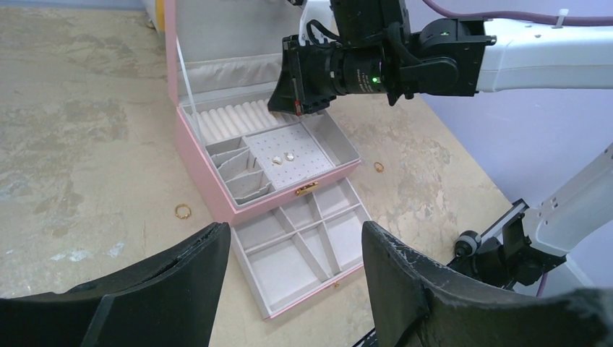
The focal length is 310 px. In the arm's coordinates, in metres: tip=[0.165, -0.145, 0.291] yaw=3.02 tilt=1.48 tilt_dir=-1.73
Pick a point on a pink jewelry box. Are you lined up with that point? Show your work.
Pink jewelry box: pixel (269, 162)
Spot straight below the gripper: (212, 333)
Offset right in the picture ≈ 0.028 m
Offset up in the picture ≈ 0.204 m
Picture right, in the arm's axes = (cos(yaw), sin(yaw)) = (cos(3.02), sin(3.02)) = (-0.993, 0.121)
Picture up, in the arm's axes = (-sin(yaw), cos(yaw)) = (-0.121, -0.993)
Move = offset right × picture right + offset up × picture up = 0.028 × (-0.993, 0.121) + 0.204 × (-0.121, -0.993) = (-0.052, -0.199) m
Goal = tip + move = (0.165, -0.145) + (-0.052, -0.199) = (0.113, -0.344) m
Length of the move = √((-0.052)² + (-0.199)²) = 0.206 m
Lined up (within 0.02 m)? 0.206 ≥ 0.02, so no
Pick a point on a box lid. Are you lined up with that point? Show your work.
Box lid: pixel (228, 32)
Spot straight below the gripper: (212, 333)
Offset right in the picture ≈ -0.064 m, ignoring height (the point only appears right of the landing spot because of the viewpoint)
Offset up in the picture ≈ 0.326 m
Picture right, in the arm's axes = (cos(yaw), sin(yaw)) = (cos(3.02), sin(3.02)) = (-0.993, 0.121)
Picture up, in the arm's axes = (-sin(yaw), cos(yaw)) = (-0.121, -0.993)
Move = offset right × picture right + offset up × picture up = -0.064 × (-0.993, 0.121) + 0.326 × (-0.121, -0.993) = (0.024, -0.331) m
Goal = tip + move = (0.165, -0.145) + (0.024, -0.331) = (0.189, -0.476) m
Length of the move = √(0.024² + (-0.331)²) = 0.332 m
Lined up (within 0.02 m)? 0.332 ≥ 0.02, so no
